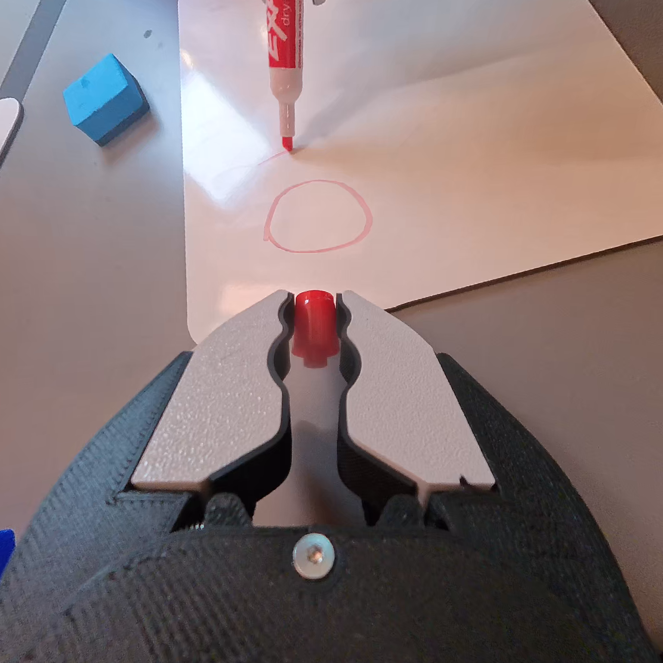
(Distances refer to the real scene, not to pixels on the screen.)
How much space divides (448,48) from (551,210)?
0.11m

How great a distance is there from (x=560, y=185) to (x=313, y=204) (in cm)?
11.2

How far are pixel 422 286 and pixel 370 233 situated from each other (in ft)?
0.13

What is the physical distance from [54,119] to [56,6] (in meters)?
0.18

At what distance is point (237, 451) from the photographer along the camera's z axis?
0.07m

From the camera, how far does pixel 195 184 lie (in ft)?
0.69

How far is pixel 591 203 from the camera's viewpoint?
5.72 inches

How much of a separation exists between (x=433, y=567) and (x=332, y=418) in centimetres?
10.3

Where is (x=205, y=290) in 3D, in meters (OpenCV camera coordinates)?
(-0.071, -0.023, 0.188)

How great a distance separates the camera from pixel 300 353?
0.13 m

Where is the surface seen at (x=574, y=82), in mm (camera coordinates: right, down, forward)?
(111, -114, 160)

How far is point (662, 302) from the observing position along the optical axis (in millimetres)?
131

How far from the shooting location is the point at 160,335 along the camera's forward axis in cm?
18.9

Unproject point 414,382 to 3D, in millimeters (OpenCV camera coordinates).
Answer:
(20, 12, 87)

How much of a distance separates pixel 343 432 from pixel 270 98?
0.726 feet

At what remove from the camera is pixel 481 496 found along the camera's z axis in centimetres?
6.4

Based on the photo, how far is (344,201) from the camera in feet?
0.58

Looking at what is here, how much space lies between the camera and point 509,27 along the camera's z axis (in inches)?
6.96
